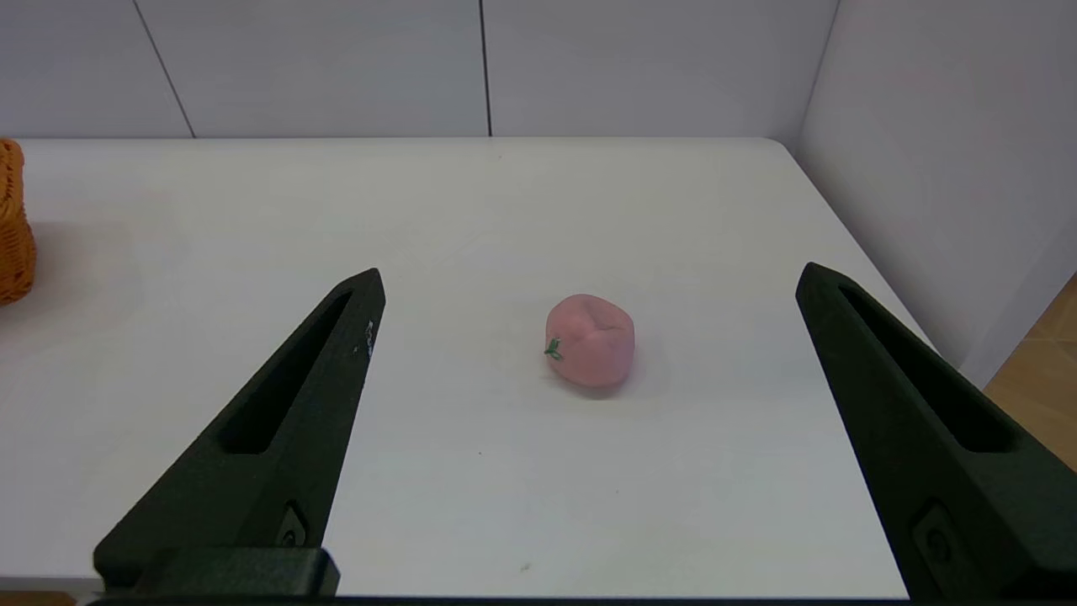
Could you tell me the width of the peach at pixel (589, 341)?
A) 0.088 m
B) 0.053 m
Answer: B
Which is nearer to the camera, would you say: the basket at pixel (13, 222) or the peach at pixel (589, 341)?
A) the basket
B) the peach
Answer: B
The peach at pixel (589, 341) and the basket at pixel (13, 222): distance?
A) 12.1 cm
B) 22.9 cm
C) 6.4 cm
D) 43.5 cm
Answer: D
